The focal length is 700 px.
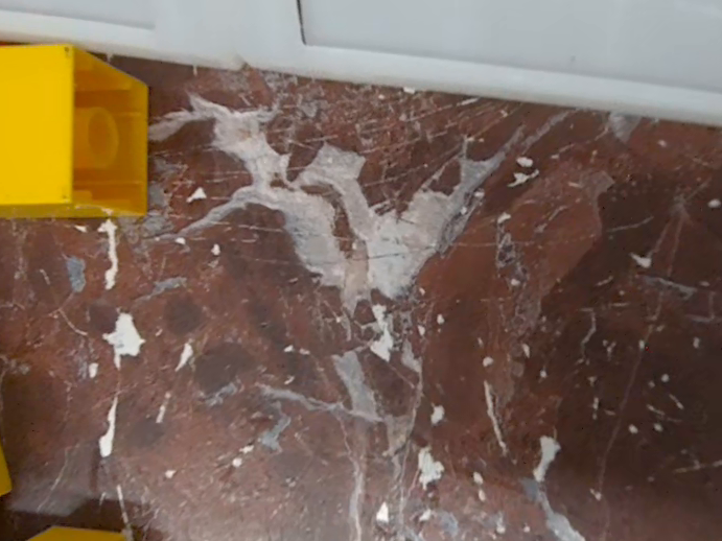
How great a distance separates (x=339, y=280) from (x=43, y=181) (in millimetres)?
67

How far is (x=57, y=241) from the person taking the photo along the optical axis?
0.193 metres

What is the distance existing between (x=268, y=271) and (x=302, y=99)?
41mm

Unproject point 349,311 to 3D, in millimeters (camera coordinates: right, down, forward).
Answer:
(-2, 9, 176)

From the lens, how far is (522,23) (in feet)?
0.423

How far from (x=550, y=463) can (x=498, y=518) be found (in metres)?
0.018

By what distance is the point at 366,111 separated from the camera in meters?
0.176

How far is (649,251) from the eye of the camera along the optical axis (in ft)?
0.527

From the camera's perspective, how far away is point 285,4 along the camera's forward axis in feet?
0.447

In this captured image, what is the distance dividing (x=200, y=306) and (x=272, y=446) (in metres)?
0.037

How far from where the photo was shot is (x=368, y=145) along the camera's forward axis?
0.575ft

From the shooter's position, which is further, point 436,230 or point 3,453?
point 3,453

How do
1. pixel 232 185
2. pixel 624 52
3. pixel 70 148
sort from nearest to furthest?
pixel 624 52
pixel 70 148
pixel 232 185

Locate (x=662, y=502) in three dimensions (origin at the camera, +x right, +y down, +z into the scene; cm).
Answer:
(7.2, 5.1, 16.0)

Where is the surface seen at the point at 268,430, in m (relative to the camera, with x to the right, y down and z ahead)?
(-0.022, 0.037, 0.181)

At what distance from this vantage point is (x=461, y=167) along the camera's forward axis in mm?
170

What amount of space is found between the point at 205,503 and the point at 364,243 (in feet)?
0.237

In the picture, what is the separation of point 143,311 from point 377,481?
7.1 cm

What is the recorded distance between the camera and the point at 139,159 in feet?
0.601

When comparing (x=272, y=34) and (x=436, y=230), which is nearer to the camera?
(x=272, y=34)

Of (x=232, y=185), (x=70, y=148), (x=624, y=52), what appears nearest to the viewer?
(x=624, y=52)

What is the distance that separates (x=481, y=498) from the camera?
169 millimetres

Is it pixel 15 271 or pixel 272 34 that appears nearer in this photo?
pixel 272 34
